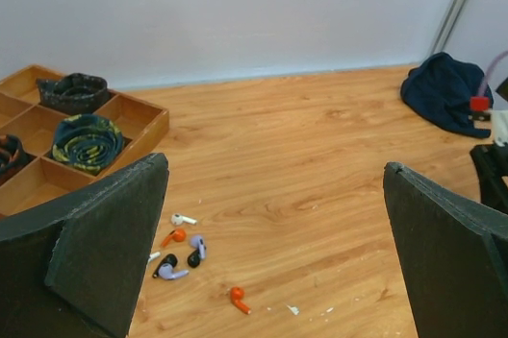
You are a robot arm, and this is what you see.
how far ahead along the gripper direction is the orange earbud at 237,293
Around 0.036 m
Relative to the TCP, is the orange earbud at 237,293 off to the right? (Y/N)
N
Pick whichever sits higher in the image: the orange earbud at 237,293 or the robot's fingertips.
The robot's fingertips
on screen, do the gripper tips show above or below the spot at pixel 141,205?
Above
